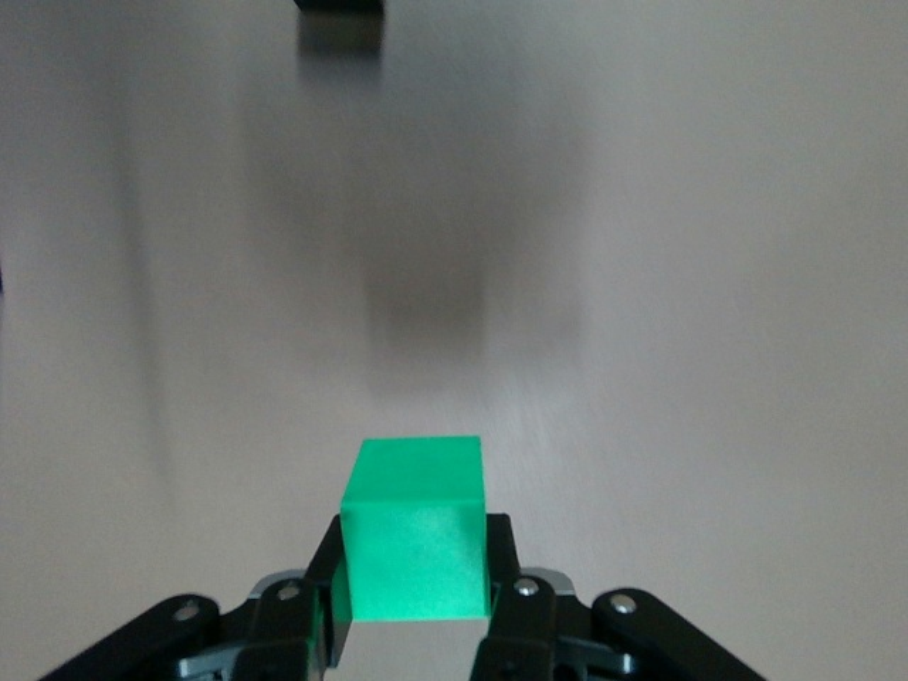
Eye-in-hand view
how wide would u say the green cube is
3.4 cm.
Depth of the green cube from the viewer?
13.1 cm.
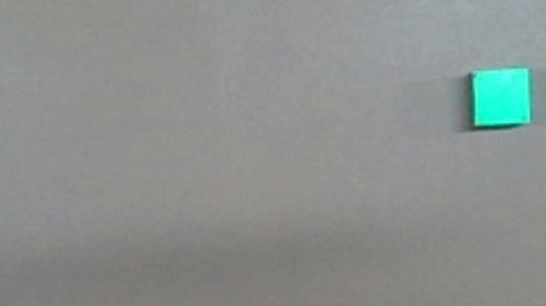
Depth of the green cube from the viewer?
55.7 cm.
